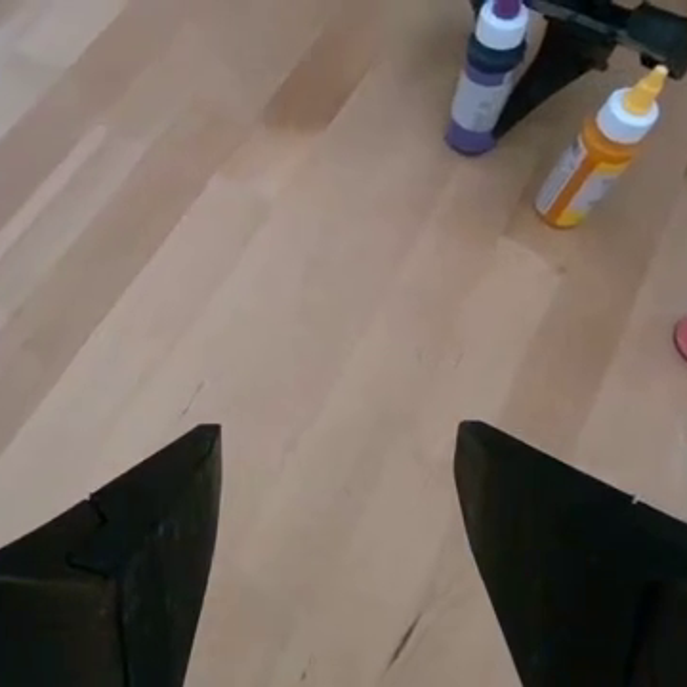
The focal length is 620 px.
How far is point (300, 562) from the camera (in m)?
0.327
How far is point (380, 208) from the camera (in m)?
0.411
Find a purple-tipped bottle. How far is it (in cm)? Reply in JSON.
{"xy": [499, 39], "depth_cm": 35.2}
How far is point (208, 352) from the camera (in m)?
0.370
